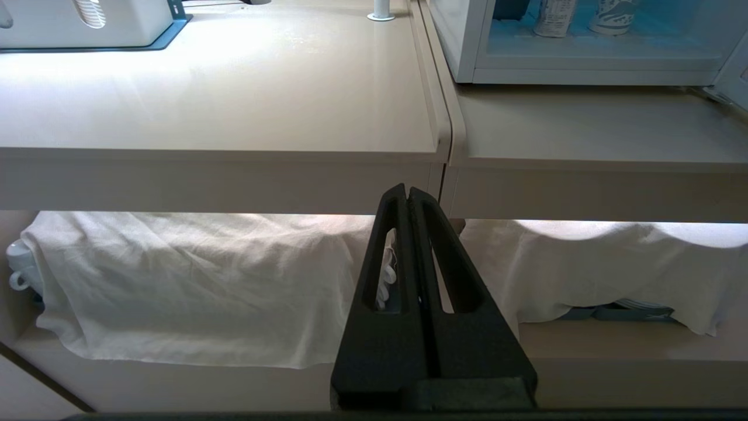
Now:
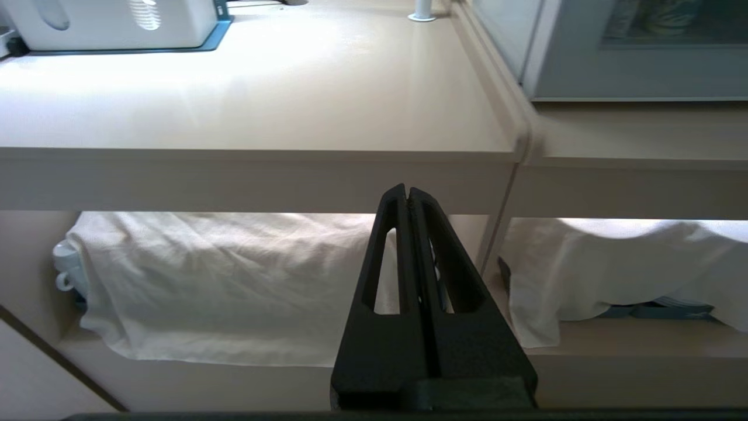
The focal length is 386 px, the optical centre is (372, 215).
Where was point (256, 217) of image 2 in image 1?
[214, 217]
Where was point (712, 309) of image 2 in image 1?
[672, 311]
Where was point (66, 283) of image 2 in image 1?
[21, 282]
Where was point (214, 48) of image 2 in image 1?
[164, 47]
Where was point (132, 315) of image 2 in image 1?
[90, 314]
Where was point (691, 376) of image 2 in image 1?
[653, 379]
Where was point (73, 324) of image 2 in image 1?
[31, 324]
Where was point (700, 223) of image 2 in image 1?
[654, 225]
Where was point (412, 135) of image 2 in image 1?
[338, 135]
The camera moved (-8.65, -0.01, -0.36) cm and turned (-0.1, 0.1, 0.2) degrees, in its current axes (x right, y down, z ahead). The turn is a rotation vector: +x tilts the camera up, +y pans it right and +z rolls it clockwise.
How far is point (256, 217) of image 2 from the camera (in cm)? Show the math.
Same point in image 1: (214, 217)
Lens distortion: small
Corrected for the turn = (214, 217) rotated by (0.1, -0.1, -0.2) degrees = (213, 217)
Disparity in x = 213 − 256 = -43 px
Pixels from centre = 213 − 372 = -159 px
Depth = (focal length × move right − pixels from centre × move ahead) ÷ disparity = (386 × (-8.65) − (-159) × (-0.36)) ÷ (-43) = (-3338.9 − 57.24) ÷ (-43) = -3396.14 ÷ (-43) = 79.0 cm
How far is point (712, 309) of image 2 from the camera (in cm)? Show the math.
Same point in image 1: (672, 311)
Lens distortion: small
Corrected for the turn = (672, 311) rotated by (0.1, -0.1, -0.2) degrees = (671, 309)
Disparity in x = 671 − 712 = -41 px
Pixels from centre = 671 − 372 = 299 px
Depth = (focal length × move right − pixels from centre × move ahead) ÷ disparity = (386 × (-8.65) − 299 × (-0.36)) ÷ (-41) = (-3338.9 − (-107.64)) ÷ (-41) = -3231.26 ÷ (-41) = 78.8 cm
